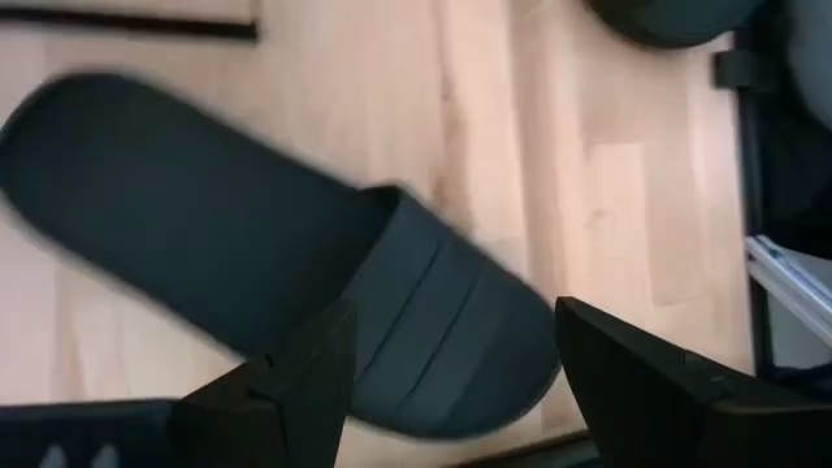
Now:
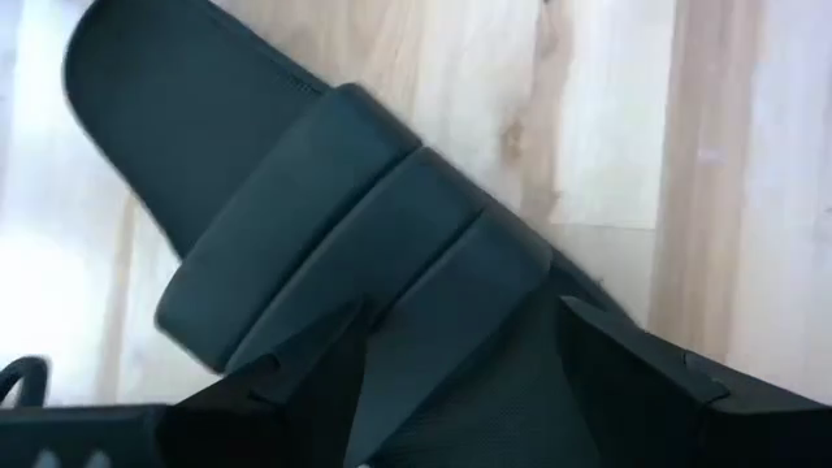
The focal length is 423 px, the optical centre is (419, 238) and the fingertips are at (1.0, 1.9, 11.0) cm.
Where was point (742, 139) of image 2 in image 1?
[553, 180]
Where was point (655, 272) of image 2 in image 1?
[529, 261]
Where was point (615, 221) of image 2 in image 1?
[506, 235]
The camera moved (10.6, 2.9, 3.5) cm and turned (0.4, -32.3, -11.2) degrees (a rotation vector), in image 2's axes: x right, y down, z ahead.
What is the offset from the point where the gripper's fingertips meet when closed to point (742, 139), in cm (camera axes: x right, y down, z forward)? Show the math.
In image 1: (553, 180)
Lens distortion: small
With the camera's turn undone = (553, 180) rotated by (-0.4, 32.3, 11.2) degrees = (935, 227)
Disparity in x = 935 − 742 = 193 px
Pixels from centre = 935 − 419 = 516 px
Depth = (focal length × move right − pixels from centre × move ahead) / disparity = (423 × 10.6 − 516 × 3.5) / 193 = (4483.8 − 1806) / 193 = 2677.8 / 193 = 13.9 cm
Right of the camera ≈ 10.8 cm
Down from the camera ≈ -3.3 cm
Offset = (right, down, depth) − fingertips = (10.8, -3.3, 13.9) − (1.0, 1.9, 11.0) = (9.8, -5.2, 2.9) cm
Is that point where the fingertips would close? no
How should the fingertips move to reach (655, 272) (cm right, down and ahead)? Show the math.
In image 1: (529, 261)
Lens distortion: small
With the camera's turn undone = (529, 261) rotated by (-0.4, 32.3, 11.2) degrees = (857, 334)
Disparity in x = 857 − 655 = 202 px
Pixels from centre = 857 − 419 = 438 px
Depth = (focal length × move right − pixels from centre × move ahead) / disparity = (423 × 10.6 − 438 × 3.5) / 202 = (4483.8 − 1533) / 202 = 2950.8 / 202 = 14.6 cm
Right of the camera = (x − centre x) × depth / focal length = (655 − 419) × 14.6 / 423 = 8.1 cm
Down from the camera = (y − centre y) × depth / focal length = (272 − 238) × 14.6 / 423 = 1.2 cm
Offset = (right, down, depth) − fingertips = (8.1, 1.2, 14.6) − (1.0, 1.9, 11.0) = (7.1, -0.7, 3.6) cm
Is that point where the fingertips would close? no
